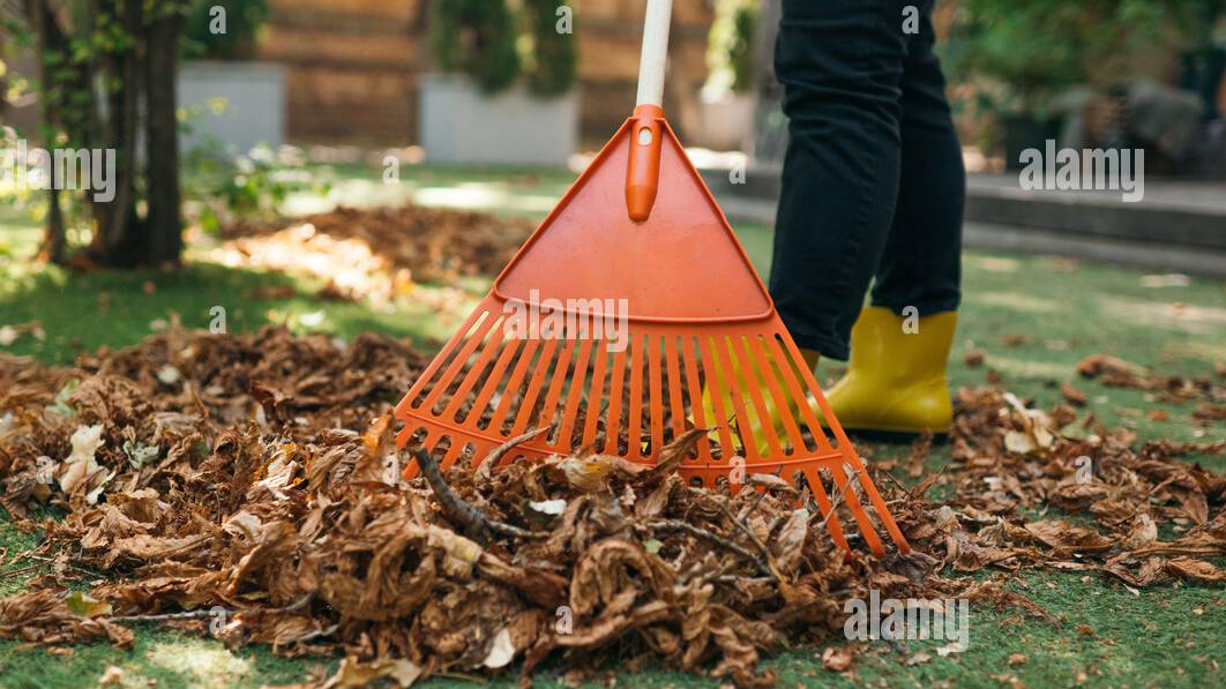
The distance from the camera to the yellow rubber boot @ (x=896, y=375) is 2.6 meters.
